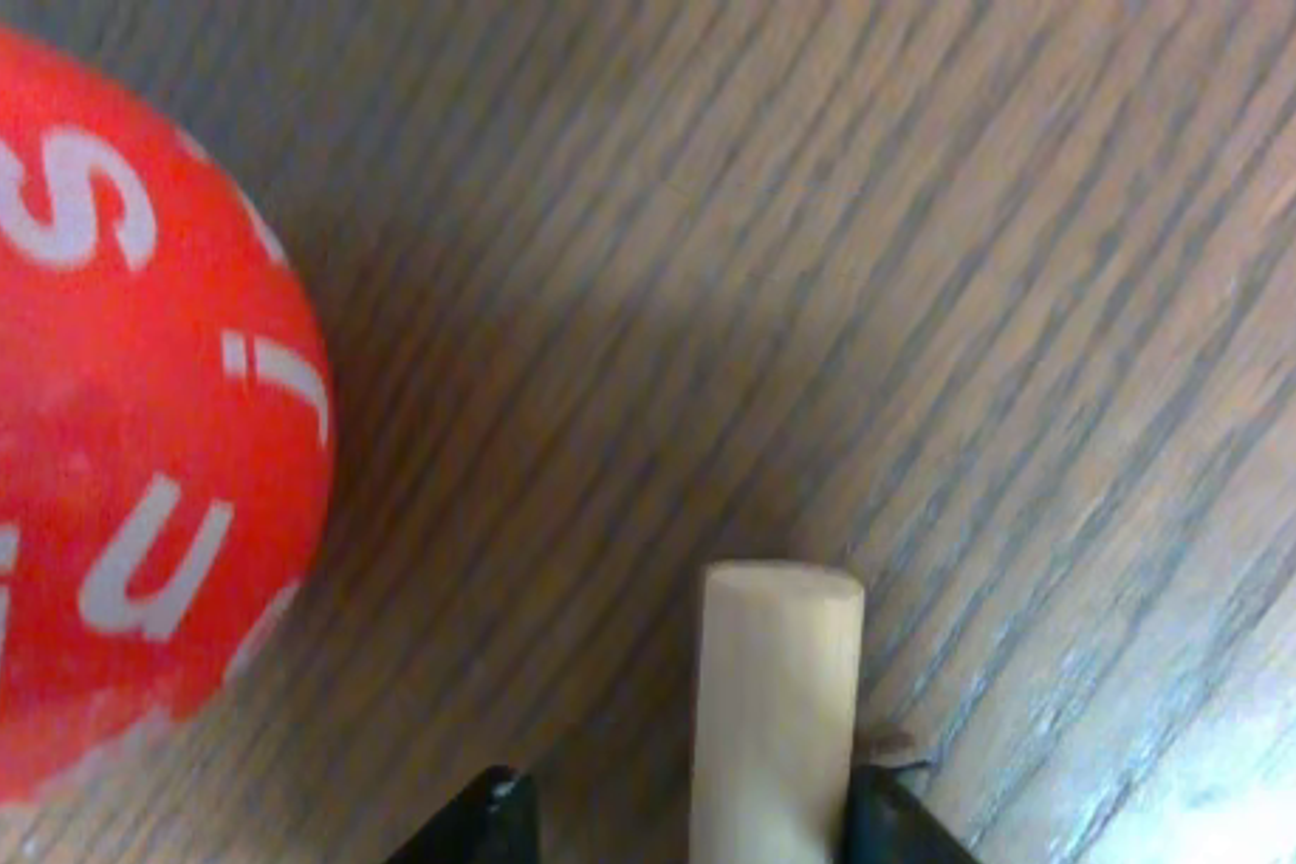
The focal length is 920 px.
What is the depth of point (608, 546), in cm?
9.9
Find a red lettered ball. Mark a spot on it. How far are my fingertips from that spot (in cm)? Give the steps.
Where the fingertips would meet: at (678, 841), depth: about 9.5 cm
Red lettered ball: at (57, 379), depth: about 5.5 cm
Forward = object depth - fingertip depth = 5.5 - 9.5 = -4.0 cm
Right of the fingertips: about -3.8 cm
Down from the fingertips: about -4.2 cm
Total distance = sqrt(forward^2 + right^2 + down^2) = sqrt((-4.0)^2 + (-3.8)^2 + (-4.2)^2) = 6.9 cm
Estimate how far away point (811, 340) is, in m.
0.094
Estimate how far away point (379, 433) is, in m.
0.103
